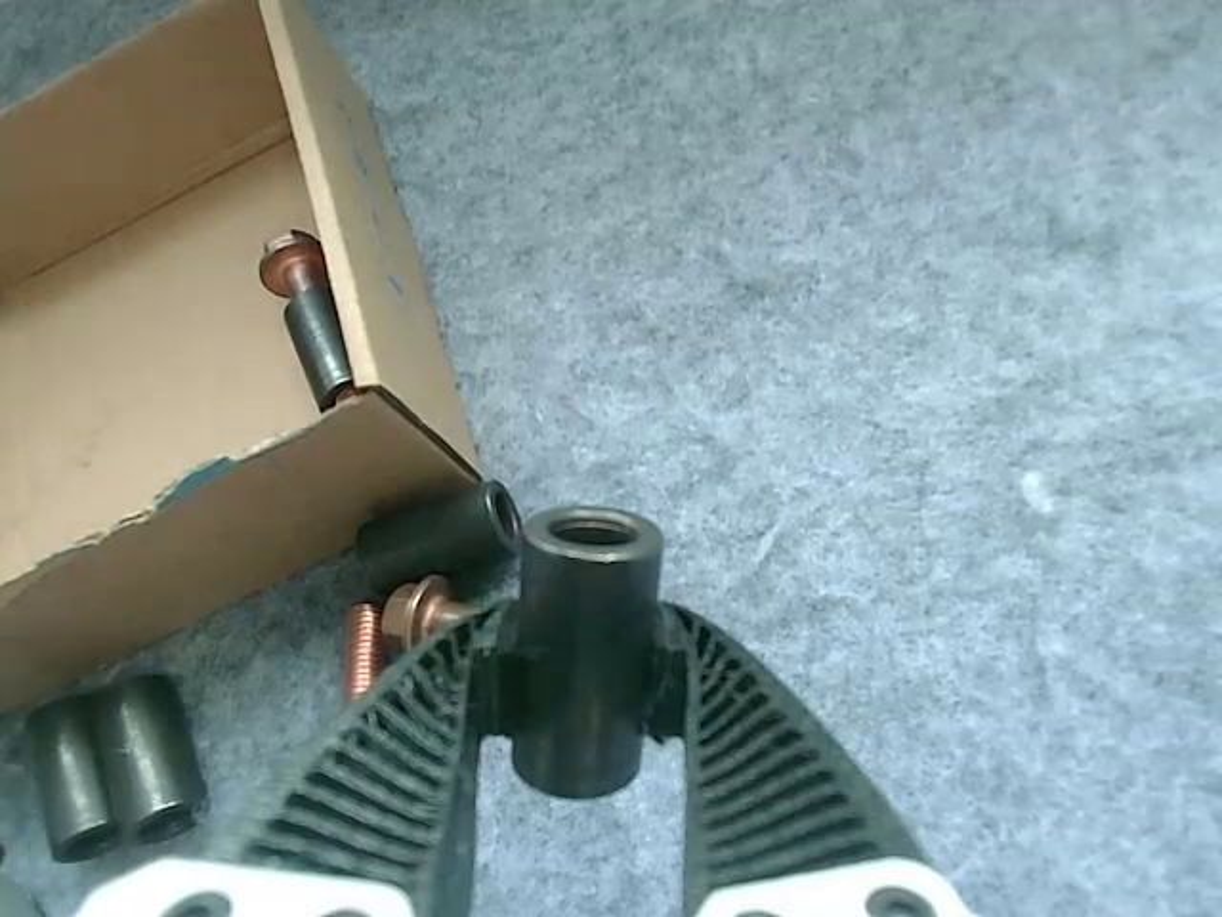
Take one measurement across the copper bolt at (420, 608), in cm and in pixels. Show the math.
Real size ≈ 1.6 cm
Endpoints: (383, 630), (449, 592)
Size in the image = sqrt((449 - 383)^2 + (630 - 592)^2) = 76 px
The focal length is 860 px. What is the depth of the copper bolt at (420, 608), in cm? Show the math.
Depth = focal length * real size / size in the image = 860 * 1.6 / 76 = 18.1 cm
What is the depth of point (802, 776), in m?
0.09
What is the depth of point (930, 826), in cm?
15.6
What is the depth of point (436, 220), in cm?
25.1
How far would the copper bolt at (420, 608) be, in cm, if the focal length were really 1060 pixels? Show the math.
Depth = focal length * real size / size in the image = 1060 * 1.6 / 76 = 22.3 cm
